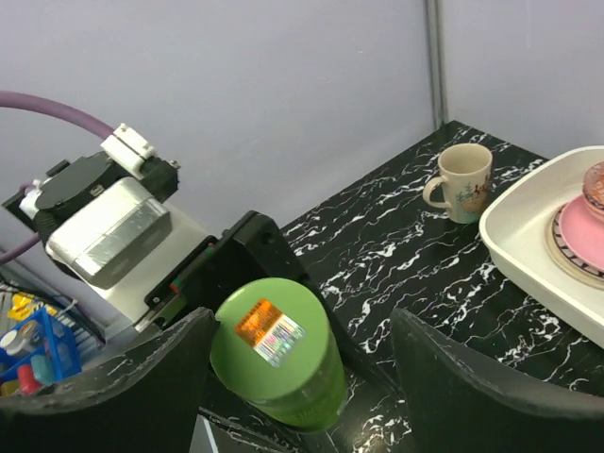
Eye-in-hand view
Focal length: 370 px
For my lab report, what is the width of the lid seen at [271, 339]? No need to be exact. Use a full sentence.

The real-world width of the lid seen at [271, 339] is close to 47 millimeters.

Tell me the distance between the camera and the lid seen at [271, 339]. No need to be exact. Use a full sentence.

Judging by eye, the lid seen at [271, 339] is 140 millimeters from the camera.

